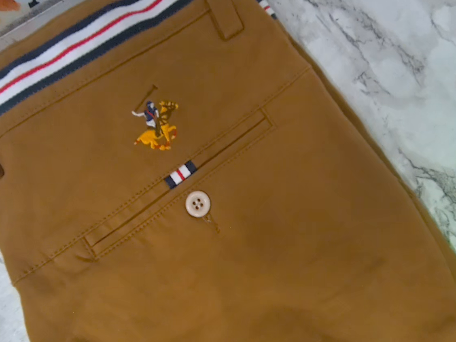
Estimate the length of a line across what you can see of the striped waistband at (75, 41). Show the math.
True size ≈ 2.8 cm
Opposite edges: (67, 28), (88, 63)
Size in pixels = √((88 - 67)² + (63 - 28)²) = 41 px
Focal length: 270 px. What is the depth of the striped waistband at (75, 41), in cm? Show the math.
Distance = focal length × true size / size in pixels = 270 × 2.8 / 41 = 18.4 cm
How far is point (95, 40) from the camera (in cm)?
19.0
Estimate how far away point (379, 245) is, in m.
0.20
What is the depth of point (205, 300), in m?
0.18
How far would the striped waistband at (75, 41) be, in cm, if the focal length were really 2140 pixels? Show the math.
Distance = focal length × true size / size in pixels = 2140 × 2.8 / 41 = 146.1 cm
